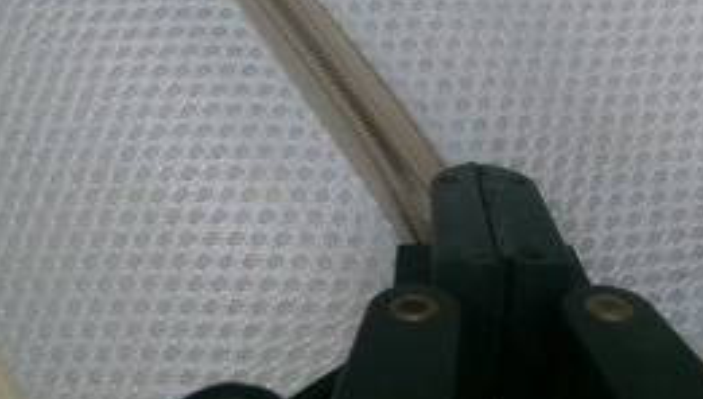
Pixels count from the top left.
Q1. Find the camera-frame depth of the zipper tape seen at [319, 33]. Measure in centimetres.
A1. About 12.3 centimetres from the camera.

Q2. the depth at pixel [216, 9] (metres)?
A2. 0.129 metres.

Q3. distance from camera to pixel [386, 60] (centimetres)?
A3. Its depth is about 12.0 centimetres.

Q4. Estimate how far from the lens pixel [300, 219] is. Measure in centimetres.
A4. The depth is 11.6 centimetres.

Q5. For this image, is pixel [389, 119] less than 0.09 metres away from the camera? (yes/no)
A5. no

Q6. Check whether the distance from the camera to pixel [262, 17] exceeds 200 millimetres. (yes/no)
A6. no

